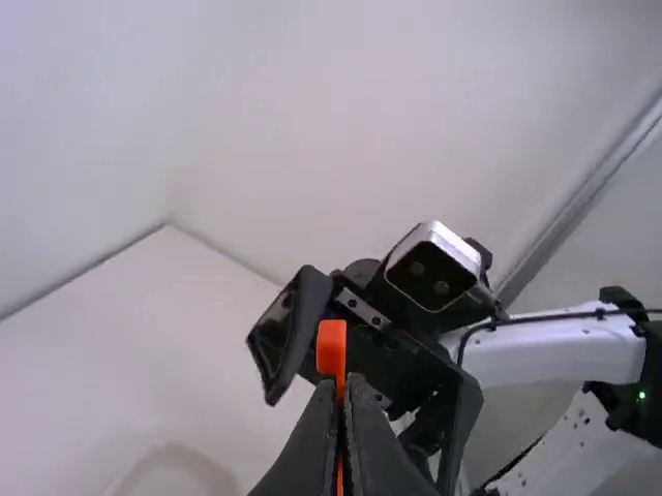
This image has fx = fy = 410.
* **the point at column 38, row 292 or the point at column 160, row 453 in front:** point at column 160, row 453
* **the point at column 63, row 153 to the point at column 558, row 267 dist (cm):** 93.2
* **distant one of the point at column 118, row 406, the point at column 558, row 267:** point at column 558, row 267
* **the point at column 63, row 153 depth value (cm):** 53.3
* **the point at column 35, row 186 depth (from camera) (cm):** 51.5
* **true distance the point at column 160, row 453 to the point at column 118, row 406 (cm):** 10.3
